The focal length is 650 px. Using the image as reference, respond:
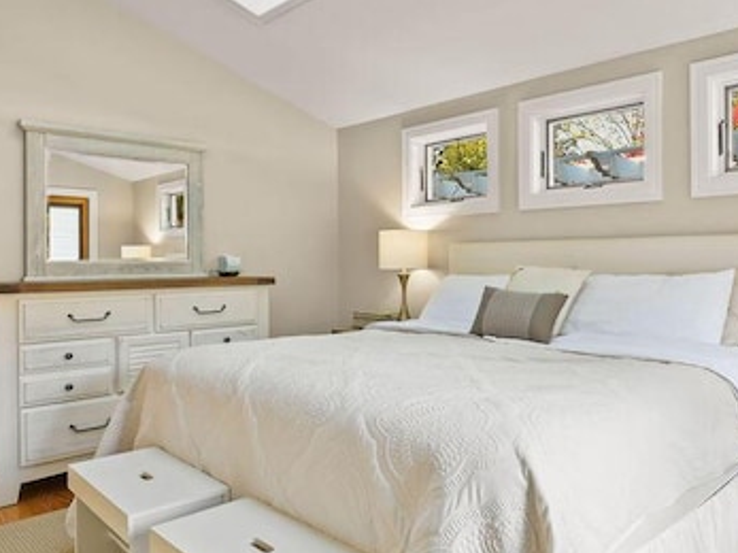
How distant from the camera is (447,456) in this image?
1394 millimetres

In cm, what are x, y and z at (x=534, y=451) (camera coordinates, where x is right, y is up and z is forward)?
(35, -37, 137)

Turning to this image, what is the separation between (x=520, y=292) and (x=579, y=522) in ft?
5.60

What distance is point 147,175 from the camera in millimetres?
3926

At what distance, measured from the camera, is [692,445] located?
70.1 inches

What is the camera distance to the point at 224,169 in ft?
14.0

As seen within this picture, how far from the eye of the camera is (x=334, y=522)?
1.62m

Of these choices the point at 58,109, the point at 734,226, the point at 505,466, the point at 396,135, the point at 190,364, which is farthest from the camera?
the point at 396,135

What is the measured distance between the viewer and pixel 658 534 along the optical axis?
171 centimetres

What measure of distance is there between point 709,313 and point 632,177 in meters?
0.98

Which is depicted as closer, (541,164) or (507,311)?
(507,311)

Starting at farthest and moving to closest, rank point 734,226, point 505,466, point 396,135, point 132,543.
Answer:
point 396,135 > point 734,226 > point 132,543 > point 505,466

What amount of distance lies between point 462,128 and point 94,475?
9.31ft

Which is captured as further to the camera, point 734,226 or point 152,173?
point 152,173

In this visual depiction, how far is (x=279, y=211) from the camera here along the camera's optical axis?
15.0ft

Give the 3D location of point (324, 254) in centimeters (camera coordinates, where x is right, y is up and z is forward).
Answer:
(-33, 18, 486)

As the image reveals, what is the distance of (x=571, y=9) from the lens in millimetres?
2903

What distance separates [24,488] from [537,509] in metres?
2.91

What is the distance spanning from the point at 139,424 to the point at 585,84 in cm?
268

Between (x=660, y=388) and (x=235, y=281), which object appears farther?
(x=235, y=281)

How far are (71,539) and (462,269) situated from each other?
94.4 inches

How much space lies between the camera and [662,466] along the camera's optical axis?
1.66 meters

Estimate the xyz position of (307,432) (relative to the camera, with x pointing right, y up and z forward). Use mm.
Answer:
(-160, -410, 1737)
